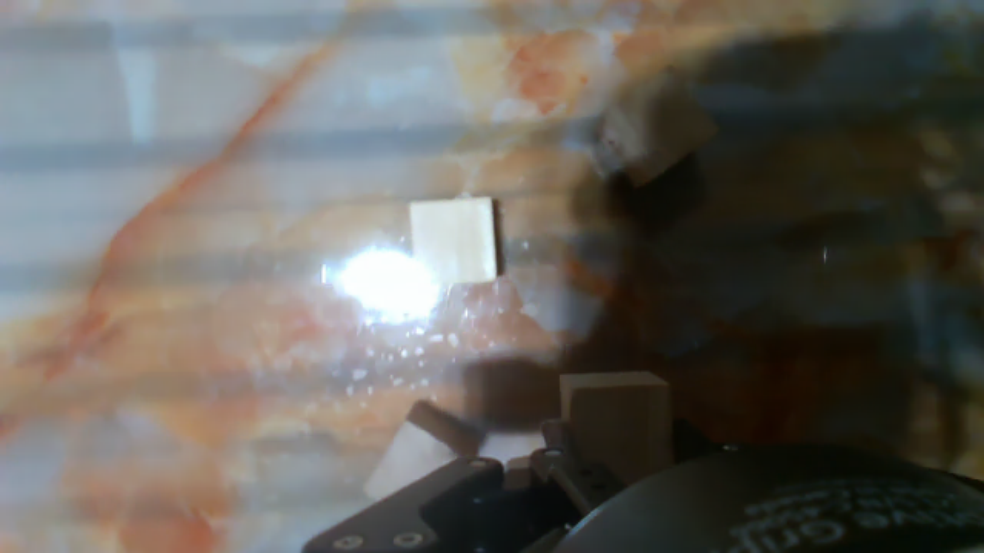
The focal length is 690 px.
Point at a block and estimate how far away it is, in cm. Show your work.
Position in the image: (452, 223)
Edge pixels: (451, 201), (456, 283)
Size in pixels = sqrt((456 - 451)^2 + (283 - 201)^2) = 82 px
True size: about 2.9 cm
Distance = focal length * true size / size in pixels = 690 * 2.9 / 82 = 24.4 cm
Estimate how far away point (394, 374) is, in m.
0.275
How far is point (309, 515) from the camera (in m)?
0.276
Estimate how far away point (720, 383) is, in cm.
27.9
